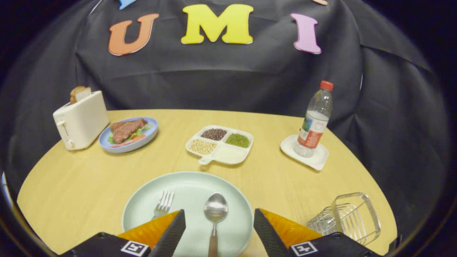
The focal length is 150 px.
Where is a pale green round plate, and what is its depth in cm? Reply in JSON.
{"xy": [193, 185], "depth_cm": 27.5}
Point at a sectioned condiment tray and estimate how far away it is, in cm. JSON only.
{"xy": [229, 154], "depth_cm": 36.9}
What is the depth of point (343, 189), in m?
0.265
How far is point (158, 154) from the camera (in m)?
0.374
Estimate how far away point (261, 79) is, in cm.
68.1
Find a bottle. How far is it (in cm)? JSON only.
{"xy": [321, 101], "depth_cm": 29.6}
